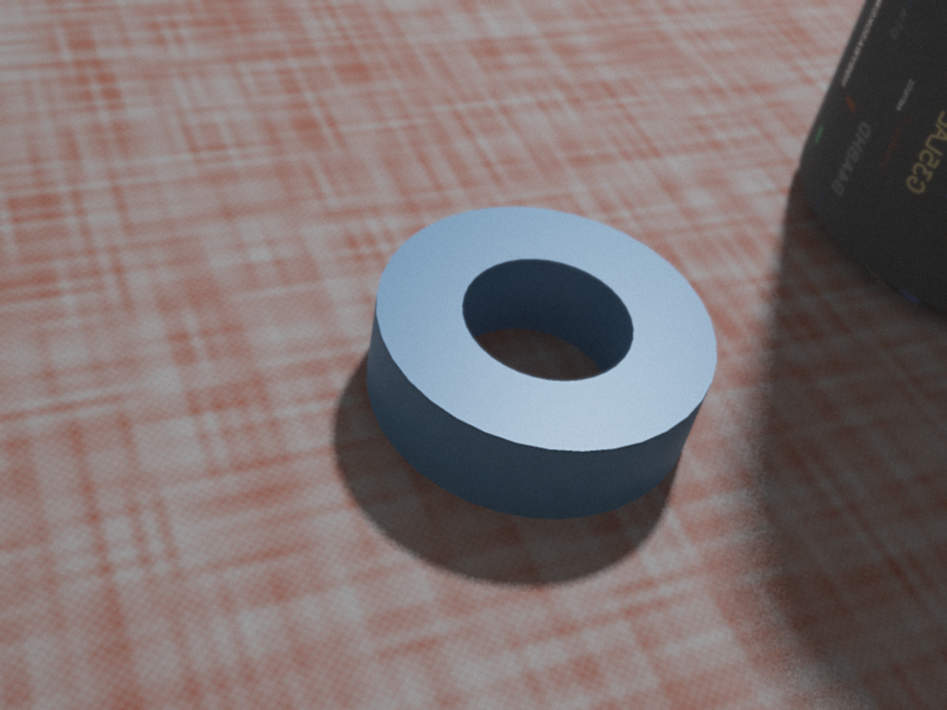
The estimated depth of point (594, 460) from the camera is 20.4 centimeters.
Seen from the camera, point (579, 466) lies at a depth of 20.4 centimeters.
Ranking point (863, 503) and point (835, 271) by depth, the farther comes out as point (835, 271).
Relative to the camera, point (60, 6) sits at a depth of 30.2 centimeters.
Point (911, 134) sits 24.8 centimeters from the camera.
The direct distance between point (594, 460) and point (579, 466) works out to 0.3 centimeters.
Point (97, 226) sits 24.9 centimeters from the camera.
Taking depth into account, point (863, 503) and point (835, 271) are 6.8 centimeters apart.
